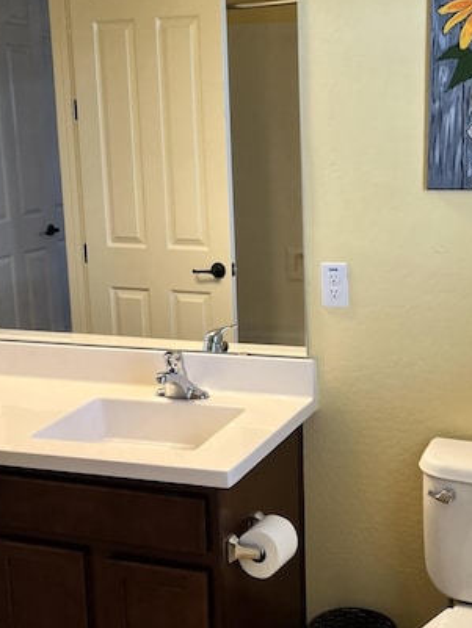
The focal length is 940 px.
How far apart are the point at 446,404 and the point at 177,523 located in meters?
0.77

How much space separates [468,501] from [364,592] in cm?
55

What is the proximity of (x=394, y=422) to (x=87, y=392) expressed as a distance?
2.82ft

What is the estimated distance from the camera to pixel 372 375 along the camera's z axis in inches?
97.3

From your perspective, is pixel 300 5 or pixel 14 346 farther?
pixel 14 346

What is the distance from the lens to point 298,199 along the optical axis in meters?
2.45

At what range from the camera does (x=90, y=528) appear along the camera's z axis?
2220 mm

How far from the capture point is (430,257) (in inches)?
92.3

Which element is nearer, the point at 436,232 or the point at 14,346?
the point at 436,232

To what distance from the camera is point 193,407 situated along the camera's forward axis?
2.49 meters

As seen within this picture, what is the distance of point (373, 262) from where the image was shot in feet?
7.89

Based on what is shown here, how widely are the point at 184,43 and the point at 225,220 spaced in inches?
18.9

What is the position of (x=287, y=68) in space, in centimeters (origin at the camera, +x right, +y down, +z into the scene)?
(13, -63, 240)

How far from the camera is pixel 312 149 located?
2.41 meters

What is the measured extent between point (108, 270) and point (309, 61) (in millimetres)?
819

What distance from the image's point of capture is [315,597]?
2668 millimetres

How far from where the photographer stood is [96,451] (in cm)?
217

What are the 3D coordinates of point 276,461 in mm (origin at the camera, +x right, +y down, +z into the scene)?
(107, 379, 2415)

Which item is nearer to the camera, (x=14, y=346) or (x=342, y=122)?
(x=342, y=122)

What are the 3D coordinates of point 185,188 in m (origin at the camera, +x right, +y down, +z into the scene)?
(-0.13, -0.34, 2.57)

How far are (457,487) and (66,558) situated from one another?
37.1 inches
